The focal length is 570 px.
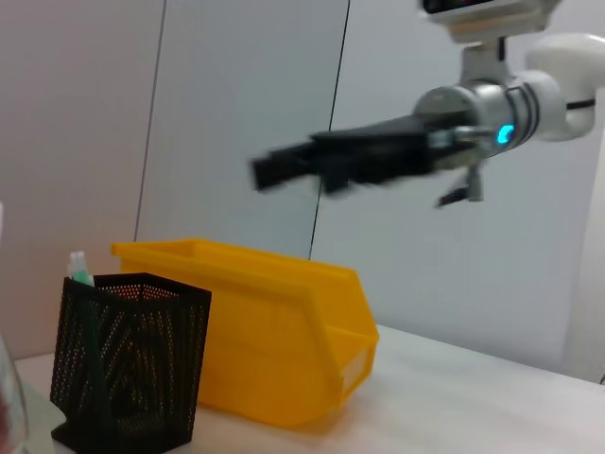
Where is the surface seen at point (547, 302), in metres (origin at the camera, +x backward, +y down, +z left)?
(-0.821, 0.103, -0.355)

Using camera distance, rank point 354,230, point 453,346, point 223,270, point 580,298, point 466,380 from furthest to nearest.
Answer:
point 580,298
point 354,230
point 453,346
point 466,380
point 223,270

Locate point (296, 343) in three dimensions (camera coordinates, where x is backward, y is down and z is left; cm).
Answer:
(-44.6, 8.8, 0.0)

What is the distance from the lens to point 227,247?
60.8 centimetres

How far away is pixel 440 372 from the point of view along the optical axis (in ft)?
2.27

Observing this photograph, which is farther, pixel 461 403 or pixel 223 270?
pixel 461 403

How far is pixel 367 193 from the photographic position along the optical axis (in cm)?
93.5

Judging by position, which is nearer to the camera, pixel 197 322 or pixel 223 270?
pixel 197 322

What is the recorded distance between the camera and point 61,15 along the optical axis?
506 millimetres

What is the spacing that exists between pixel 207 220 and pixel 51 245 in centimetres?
22.3

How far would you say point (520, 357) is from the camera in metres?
0.84

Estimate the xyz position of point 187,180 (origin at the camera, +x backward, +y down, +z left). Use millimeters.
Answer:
(-682, -59, 129)

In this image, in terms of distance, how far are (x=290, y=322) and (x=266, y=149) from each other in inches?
16.29

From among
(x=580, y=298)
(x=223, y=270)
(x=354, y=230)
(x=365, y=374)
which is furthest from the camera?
(x=580, y=298)

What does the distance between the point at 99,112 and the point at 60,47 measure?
0.07 meters

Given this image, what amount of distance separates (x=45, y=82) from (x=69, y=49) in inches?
1.53

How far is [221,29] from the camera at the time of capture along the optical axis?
27.12 inches

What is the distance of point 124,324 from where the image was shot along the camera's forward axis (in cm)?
35.6

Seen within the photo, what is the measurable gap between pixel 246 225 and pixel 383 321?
0.938ft

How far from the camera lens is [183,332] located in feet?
1.28

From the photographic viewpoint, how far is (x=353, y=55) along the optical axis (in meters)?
0.95

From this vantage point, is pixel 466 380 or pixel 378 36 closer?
pixel 466 380

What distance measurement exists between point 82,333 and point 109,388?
0.04m
